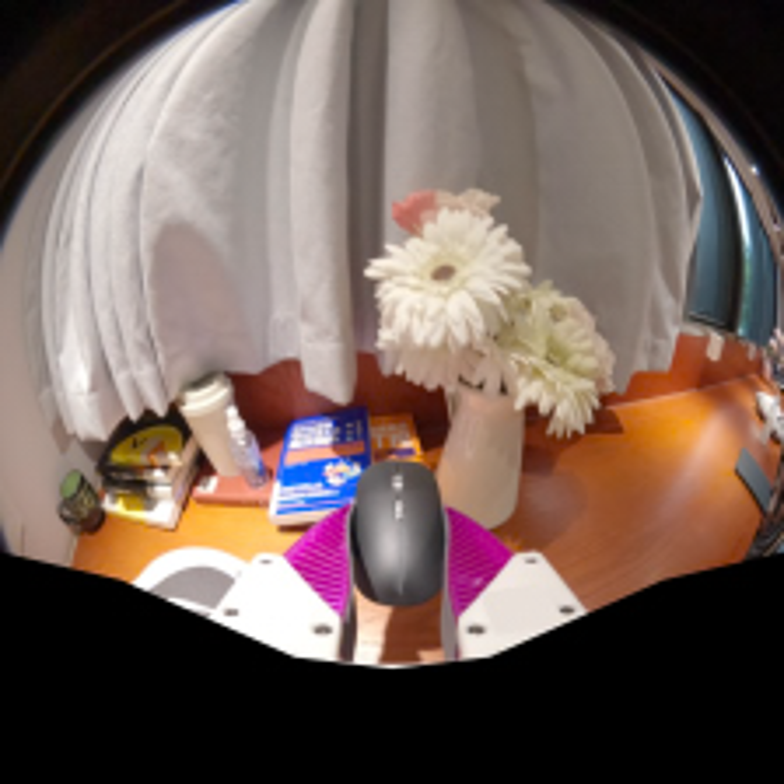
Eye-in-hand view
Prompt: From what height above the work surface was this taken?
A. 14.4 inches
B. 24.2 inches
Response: A

